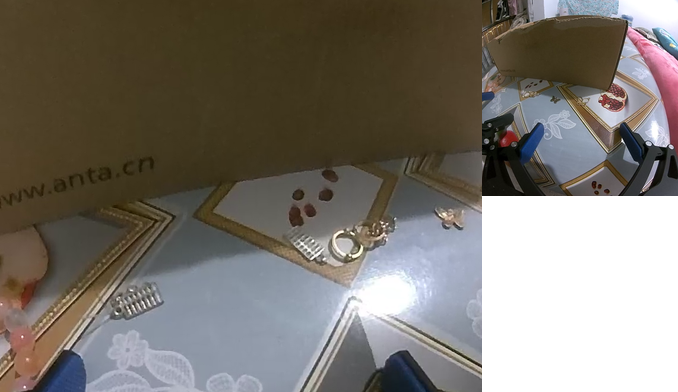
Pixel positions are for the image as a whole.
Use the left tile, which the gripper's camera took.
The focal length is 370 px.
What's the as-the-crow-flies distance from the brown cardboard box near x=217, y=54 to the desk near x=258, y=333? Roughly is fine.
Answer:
4 in
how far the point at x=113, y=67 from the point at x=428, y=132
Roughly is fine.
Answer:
5 in
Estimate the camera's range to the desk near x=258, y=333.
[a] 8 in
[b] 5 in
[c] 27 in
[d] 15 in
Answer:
[b] 5 in
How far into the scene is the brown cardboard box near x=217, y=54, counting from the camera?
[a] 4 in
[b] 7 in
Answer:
[a] 4 in
